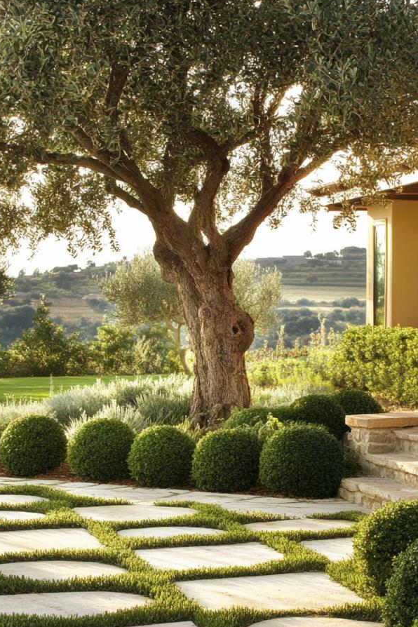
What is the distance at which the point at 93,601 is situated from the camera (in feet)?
15.3

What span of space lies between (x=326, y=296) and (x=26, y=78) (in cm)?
3290

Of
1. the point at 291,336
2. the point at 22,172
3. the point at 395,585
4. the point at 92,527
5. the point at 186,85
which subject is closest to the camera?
the point at 395,585

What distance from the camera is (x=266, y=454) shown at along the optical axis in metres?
8.05

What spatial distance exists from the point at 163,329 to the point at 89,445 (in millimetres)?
19830

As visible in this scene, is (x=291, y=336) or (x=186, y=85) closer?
(x=186, y=85)

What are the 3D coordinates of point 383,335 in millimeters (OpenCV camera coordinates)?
(2866, 361, 14406)

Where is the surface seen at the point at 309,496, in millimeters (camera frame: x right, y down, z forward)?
(906, 1645, 7922)

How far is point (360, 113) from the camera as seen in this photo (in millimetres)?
7606

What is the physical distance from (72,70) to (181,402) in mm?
4840

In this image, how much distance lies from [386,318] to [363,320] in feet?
71.2

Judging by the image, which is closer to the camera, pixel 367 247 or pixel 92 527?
pixel 92 527

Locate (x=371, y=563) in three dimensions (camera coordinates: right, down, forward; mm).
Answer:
(844, 1301, 4585)

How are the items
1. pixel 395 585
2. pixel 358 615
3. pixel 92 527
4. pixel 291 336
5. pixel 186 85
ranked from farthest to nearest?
1. pixel 291 336
2. pixel 186 85
3. pixel 92 527
4. pixel 358 615
5. pixel 395 585

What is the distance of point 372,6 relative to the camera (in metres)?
7.86

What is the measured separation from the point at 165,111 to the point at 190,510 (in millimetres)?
3764

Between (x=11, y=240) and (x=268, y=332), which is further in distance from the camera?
(x=268, y=332)

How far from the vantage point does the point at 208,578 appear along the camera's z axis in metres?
5.14

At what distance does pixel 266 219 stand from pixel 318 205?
0.88 metres

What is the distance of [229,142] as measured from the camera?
973cm

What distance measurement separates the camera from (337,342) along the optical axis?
682 inches

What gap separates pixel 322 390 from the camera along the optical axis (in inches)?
523

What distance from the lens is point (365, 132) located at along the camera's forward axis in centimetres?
819
